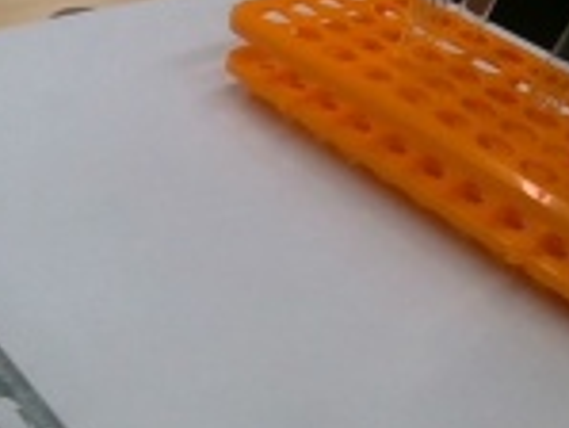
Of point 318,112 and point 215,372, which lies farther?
point 318,112

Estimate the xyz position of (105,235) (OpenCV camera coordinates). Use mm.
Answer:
(-73, 8, 337)

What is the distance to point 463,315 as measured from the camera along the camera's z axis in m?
0.345

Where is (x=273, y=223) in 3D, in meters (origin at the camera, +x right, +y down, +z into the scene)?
(-0.005, 0.004, 0.368)

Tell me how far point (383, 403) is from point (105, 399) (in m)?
0.098

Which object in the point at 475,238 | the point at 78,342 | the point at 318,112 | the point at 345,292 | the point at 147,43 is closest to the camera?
the point at 78,342

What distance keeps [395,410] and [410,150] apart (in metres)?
0.142

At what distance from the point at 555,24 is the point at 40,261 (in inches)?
41.98

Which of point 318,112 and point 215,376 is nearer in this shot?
point 215,376

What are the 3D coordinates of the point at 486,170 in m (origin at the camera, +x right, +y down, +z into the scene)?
(0.086, -0.019, 0.354)

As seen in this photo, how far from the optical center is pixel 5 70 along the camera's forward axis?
1.378 feet

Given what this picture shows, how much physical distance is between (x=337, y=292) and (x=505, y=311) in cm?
7.3

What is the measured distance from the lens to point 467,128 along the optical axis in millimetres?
375

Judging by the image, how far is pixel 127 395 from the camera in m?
0.276

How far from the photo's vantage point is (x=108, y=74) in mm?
439

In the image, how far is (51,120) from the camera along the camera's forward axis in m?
0.393

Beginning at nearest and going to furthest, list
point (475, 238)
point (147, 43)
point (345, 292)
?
point (345, 292), point (475, 238), point (147, 43)

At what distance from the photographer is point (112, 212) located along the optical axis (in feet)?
1.148

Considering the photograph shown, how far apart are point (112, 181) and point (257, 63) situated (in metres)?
0.116

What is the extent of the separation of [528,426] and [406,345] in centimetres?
5.3

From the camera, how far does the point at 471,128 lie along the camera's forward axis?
372mm

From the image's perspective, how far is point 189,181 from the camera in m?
0.378

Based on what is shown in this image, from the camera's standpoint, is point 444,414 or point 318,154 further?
point 318,154
